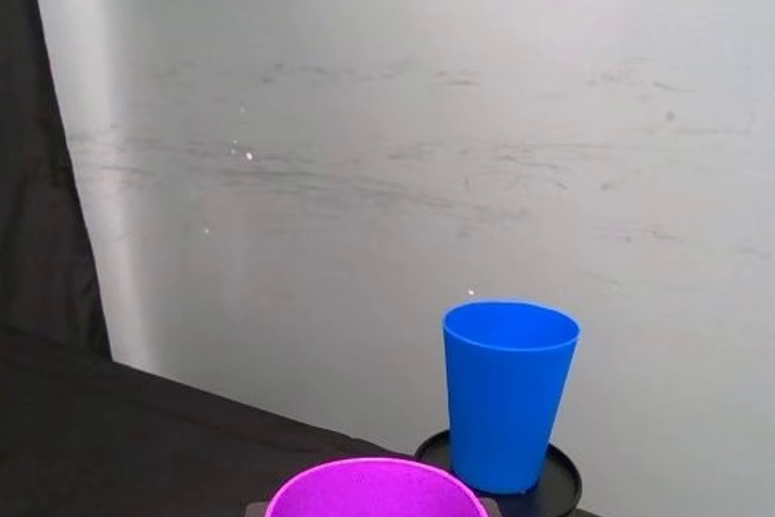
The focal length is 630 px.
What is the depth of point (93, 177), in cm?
100.8
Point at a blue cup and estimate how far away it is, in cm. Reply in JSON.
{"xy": [506, 410], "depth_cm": 28.5}
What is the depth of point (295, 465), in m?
0.491
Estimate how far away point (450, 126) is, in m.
0.697
